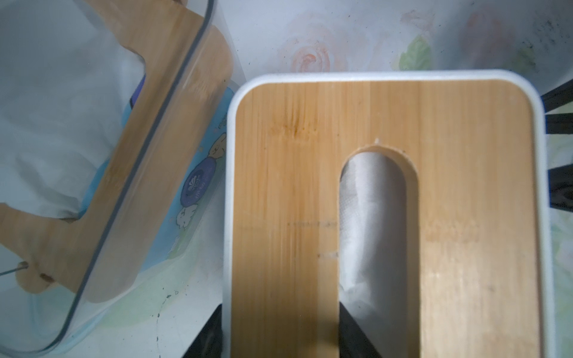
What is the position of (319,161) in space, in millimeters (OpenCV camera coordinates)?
(16, -11, 80)

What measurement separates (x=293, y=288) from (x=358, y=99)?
0.07 m

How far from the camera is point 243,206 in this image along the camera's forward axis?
7.8 cm

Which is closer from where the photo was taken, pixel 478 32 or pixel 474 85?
pixel 474 85

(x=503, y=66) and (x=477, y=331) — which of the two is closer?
(x=477, y=331)

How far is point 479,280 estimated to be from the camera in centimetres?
7.6

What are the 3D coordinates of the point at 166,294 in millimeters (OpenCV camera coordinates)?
(-111, 94, 196)

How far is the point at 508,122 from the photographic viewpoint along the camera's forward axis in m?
0.08

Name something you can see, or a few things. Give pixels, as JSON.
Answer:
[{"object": "clear container", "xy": [78, 279]}, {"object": "tissue paper", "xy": [372, 232]}]

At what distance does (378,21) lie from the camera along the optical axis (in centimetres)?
17.7

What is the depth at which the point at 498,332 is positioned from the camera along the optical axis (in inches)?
2.91

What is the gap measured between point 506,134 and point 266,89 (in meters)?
0.10

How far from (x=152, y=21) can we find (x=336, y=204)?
0.14m

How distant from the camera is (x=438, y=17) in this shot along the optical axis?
0.17m

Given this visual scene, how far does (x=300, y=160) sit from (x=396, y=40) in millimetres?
176

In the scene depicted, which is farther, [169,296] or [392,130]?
[169,296]

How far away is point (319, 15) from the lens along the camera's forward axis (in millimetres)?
179

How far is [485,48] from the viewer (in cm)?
17.3
